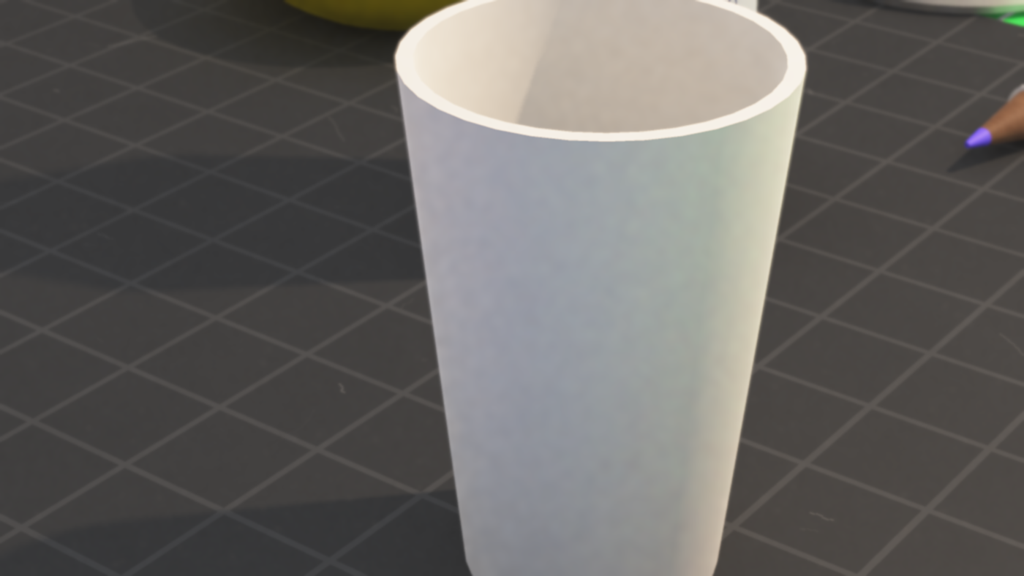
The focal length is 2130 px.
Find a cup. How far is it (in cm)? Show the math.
Location: (597, 266)
Endpoints: (428, 288), (766, 288)
Apparent span = 766 − 428 = 338 px
Real span ≈ 6.0 cm
Distance from the camera = focal length × real span ÷ apparent span = 2130 × 6.0 ÷ 338 = 37.8 cm
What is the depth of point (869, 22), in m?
0.663
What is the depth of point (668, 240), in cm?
35.0
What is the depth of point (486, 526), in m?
0.395
